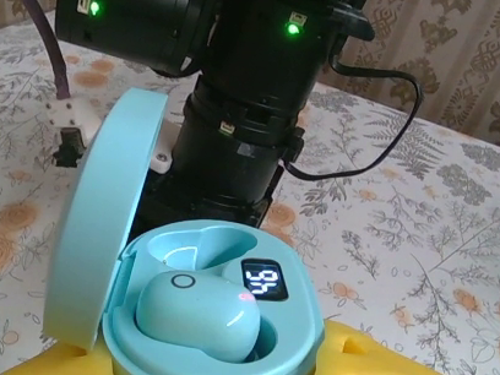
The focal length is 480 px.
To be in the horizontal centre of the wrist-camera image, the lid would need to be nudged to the right.
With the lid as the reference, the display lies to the right in the picture.
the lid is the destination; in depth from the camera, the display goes closer
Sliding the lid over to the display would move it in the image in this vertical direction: down.
